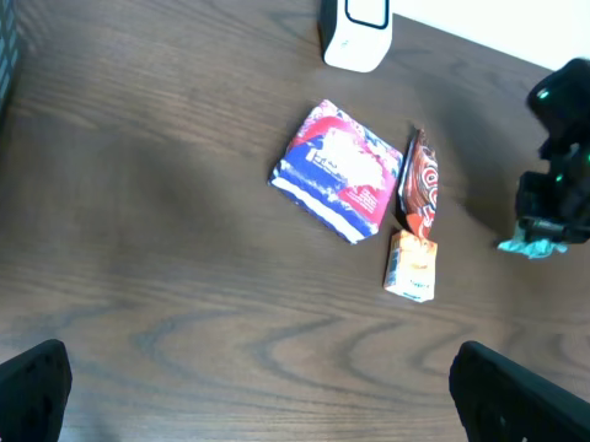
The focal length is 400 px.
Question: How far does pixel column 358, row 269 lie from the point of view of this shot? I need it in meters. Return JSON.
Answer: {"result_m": 0.487}

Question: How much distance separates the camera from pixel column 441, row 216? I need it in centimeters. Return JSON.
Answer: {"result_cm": 57.3}

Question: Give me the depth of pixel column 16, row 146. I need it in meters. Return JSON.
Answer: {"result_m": 0.370}

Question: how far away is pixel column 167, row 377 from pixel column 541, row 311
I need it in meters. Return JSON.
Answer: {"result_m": 0.518}

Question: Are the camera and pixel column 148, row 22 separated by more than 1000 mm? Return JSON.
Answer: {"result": false}

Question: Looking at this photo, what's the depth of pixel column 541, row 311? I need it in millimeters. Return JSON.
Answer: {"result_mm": 591}

